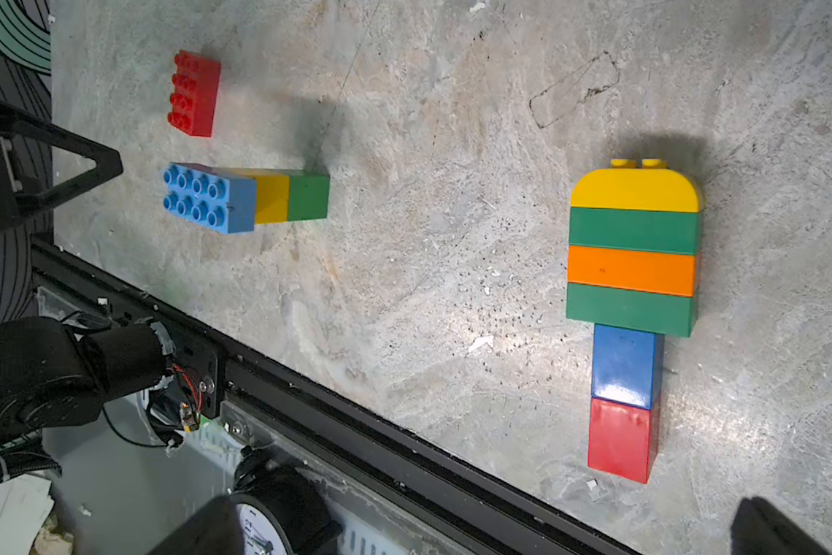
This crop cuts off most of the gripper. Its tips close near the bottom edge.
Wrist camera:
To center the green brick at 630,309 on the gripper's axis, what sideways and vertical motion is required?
3.0 inches right / 2.0 inches down
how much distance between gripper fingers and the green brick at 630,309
7.0 inches
